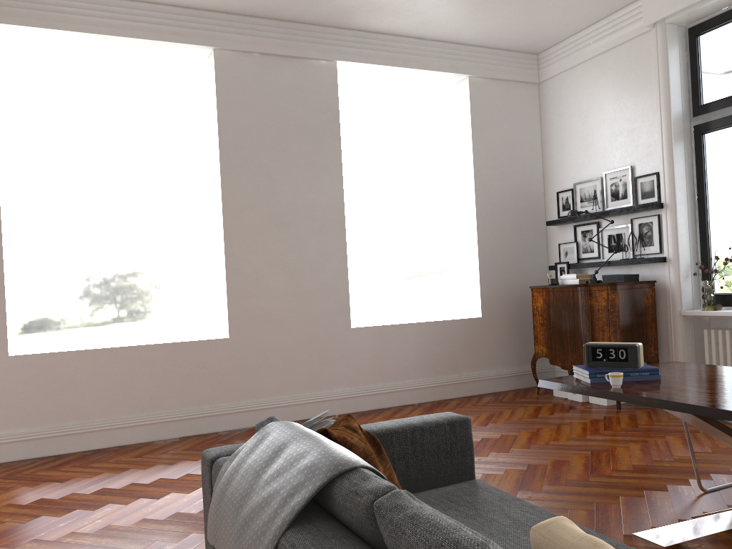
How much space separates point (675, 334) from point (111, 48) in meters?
6.00

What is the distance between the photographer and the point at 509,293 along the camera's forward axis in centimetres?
746

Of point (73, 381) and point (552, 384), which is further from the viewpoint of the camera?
point (73, 381)

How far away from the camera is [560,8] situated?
6.41 m

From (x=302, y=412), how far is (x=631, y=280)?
3.51 meters

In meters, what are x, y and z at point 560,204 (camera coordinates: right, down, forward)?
(2.28, -0.98, 7.43)

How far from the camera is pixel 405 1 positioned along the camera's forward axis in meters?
6.06

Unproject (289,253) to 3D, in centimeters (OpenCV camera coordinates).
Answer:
(-76, -35, 635)

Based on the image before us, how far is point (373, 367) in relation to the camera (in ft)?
22.0

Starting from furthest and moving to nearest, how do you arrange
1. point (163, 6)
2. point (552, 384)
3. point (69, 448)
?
point (163, 6) > point (69, 448) > point (552, 384)

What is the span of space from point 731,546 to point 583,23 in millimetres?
5648

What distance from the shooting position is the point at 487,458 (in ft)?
15.1

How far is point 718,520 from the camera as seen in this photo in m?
2.81

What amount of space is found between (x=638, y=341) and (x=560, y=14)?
3.42 meters

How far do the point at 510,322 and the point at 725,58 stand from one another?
3.40 metres

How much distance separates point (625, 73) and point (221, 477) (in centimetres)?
602

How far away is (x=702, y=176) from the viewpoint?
6.07 metres

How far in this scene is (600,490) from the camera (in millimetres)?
3773

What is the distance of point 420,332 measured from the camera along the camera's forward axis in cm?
695

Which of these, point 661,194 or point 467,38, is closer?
point 661,194

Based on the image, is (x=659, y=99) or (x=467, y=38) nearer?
(x=659, y=99)

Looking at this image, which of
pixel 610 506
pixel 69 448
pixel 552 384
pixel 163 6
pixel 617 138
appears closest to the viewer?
pixel 552 384

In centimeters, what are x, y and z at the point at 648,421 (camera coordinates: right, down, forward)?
(244, 115, 548)
